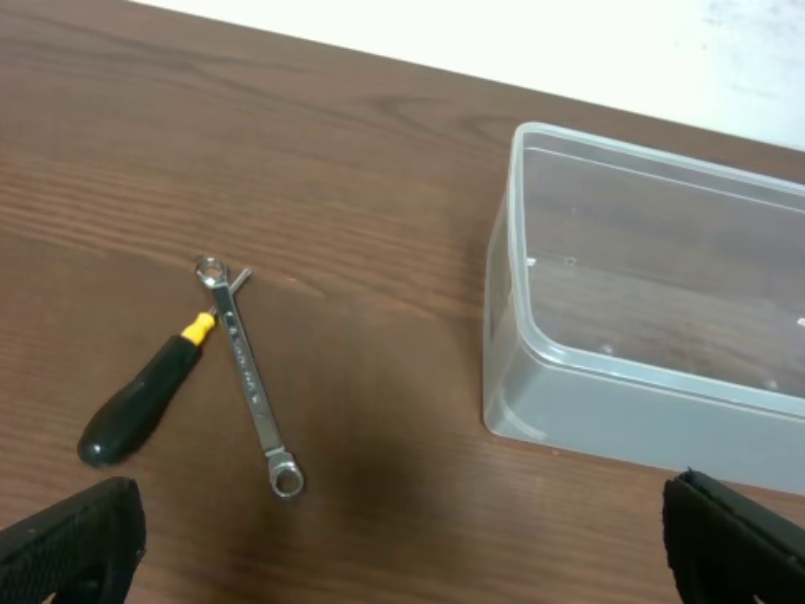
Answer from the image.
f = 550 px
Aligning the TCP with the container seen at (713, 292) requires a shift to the right.
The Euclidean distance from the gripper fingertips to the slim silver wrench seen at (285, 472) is 19.6 cm.
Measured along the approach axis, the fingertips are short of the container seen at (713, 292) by 30.9 cm.
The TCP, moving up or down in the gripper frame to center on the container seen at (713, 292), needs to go 10.4 cm down.
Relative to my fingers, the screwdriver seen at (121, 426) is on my left.
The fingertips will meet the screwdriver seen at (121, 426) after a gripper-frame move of 13.9 cm to the left, 9.8 cm down and 14.0 cm forward.
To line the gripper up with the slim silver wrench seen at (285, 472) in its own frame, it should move 6.1 cm to the left and 12.5 cm down.
